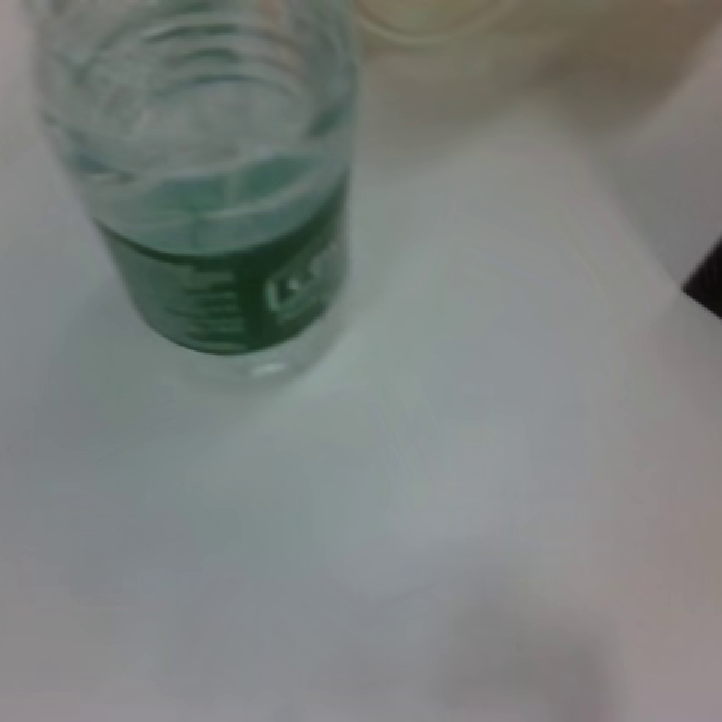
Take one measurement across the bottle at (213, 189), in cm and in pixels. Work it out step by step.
True size: about 5.8 cm
Endpoints: (78, 189), (346, 189)
Size in the image = 346 - 78 = 268 px
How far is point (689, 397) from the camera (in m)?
0.25
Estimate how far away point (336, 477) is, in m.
0.24
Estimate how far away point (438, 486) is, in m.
0.24
